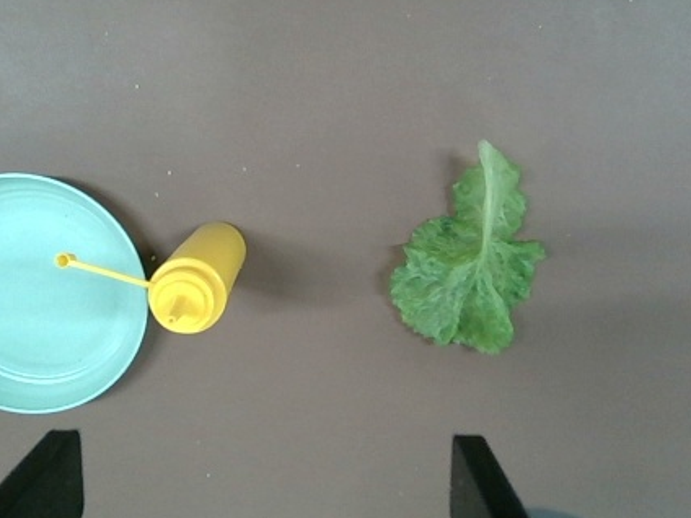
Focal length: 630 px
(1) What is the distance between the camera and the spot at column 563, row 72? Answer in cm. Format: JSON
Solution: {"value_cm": 49.7}
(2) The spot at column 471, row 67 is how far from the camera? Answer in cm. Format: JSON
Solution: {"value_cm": 49.3}
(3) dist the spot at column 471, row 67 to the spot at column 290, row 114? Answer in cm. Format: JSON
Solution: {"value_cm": 14.7}
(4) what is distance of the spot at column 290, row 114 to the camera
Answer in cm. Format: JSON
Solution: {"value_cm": 49.4}
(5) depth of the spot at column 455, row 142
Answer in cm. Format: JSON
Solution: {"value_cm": 50.6}
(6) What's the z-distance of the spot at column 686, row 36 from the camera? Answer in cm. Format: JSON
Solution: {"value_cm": 49.5}
